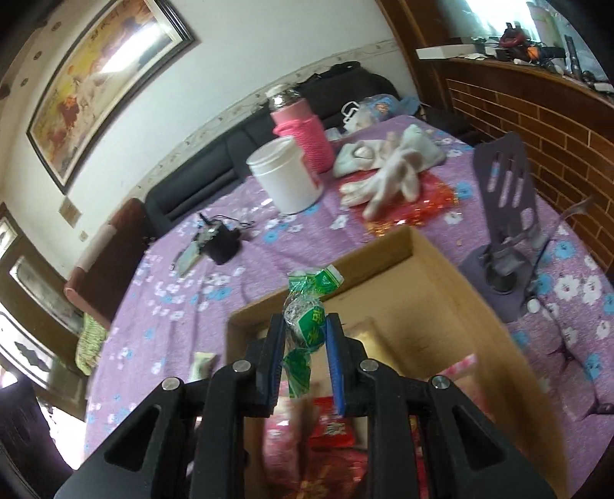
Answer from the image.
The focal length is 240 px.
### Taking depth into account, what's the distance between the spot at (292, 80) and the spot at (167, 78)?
0.873 m

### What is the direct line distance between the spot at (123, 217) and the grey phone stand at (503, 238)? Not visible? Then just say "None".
1.961 m

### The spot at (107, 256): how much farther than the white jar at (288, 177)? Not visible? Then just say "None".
0.813 m

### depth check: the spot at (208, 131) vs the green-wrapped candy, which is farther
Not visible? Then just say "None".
the spot at (208, 131)

